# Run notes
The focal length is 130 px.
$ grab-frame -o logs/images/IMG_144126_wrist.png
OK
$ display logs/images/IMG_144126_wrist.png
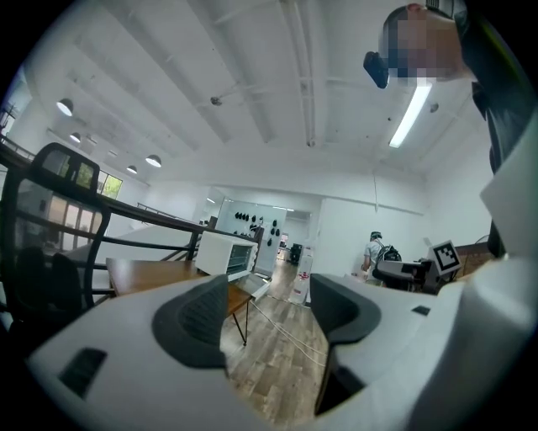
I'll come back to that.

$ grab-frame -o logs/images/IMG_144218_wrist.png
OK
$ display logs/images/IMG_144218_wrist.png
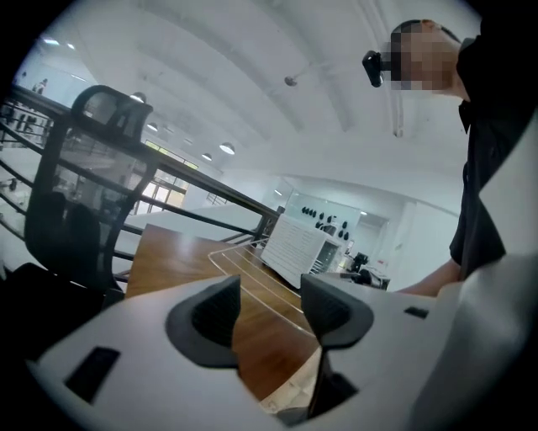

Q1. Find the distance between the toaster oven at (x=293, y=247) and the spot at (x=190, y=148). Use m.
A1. ~6.62 meters

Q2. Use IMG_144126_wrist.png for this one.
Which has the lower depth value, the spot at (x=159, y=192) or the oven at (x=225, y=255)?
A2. the oven at (x=225, y=255)

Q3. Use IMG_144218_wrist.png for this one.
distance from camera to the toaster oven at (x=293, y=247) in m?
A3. ~0.52 meters

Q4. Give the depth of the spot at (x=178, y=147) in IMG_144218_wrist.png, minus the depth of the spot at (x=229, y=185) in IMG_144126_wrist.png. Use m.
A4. 1.56 meters

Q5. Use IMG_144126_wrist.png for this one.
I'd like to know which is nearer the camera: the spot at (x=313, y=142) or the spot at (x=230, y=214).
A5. the spot at (x=313, y=142)

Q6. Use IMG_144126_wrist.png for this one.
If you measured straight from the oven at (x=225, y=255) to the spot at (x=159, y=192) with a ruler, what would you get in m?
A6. ~5.68 meters

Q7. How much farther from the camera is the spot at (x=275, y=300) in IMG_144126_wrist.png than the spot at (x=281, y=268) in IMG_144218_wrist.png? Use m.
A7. 1.48 meters

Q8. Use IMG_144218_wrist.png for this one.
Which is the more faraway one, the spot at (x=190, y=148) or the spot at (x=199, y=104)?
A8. the spot at (x=190, y=148)

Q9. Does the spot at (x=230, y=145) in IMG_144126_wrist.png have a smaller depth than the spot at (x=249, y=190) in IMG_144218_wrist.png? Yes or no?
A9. yes

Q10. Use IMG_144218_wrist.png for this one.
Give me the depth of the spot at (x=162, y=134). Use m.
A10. ~4.06 meters

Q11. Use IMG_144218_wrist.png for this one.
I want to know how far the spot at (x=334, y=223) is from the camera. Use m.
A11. ~3.81 meters

